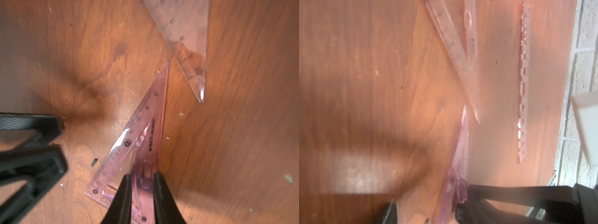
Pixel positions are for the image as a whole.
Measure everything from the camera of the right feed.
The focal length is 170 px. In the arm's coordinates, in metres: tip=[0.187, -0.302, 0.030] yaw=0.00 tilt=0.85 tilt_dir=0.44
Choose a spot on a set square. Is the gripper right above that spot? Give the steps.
Set square: pixel (457, 165)
Where the gripper would land: (412, 192)
Error right in the picture ≈ 0.046 m
Error up in the picture ≈ 0.001 m
Picture right, in the arm's axes = (cos(yaw), sin(yaw)) = (cos(0.00), sin(0.00)) = (1.000, 0.000)
Picture up, in the arm's axes = (-sin(yaw), cos(yaw)) = (0.000, 1.000)
Move = error right × picture right + error up × picture up = 0.046 × (1.000, 0.000) + 0.001 × (0.000, 1.000) = (0.046, 0.001) m
Target = tip + move = (0.187, -0.302) + (0.046, 0.001) = (0.233, -0.301) m
Length of the move = √(0.046² + 0.001²) = 0.046 m
Lined up (within 0.02 m)? 0.046 ≥ 0.02, so no
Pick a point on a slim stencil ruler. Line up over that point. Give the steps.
Slim stencil ruler: pixel (525, 81)
Where the gripper would land: (412, 192)
Error right in the picture ≈ 0.194 m
Error up in the picture ≈ 0.068 m
Picture right, in the arm's axes = (cos(yaw), sin(yaw)) = (cos(0.00), sin(0.00)) = (1.000, 0.000)
Picture up, in the arm's axes = (-sin(yaw), cos(yaw)) = (0.000, 1.000)
Move = error right × picture right + error up × picture up = 0.194 × (1.000, 0.000) + 0.068 × (0.000, 1.000) = (0.194, 0.068) m
Target = tip + move = (0.187, -0.302) + (0.194, 0.068) = (0.381, -0.234) m
Length of the move = √(0.194² + 0.068²) = 0.206 m
Lined up to begin with (within 0.02 m)? 0.206 ≥ 0.02, so no
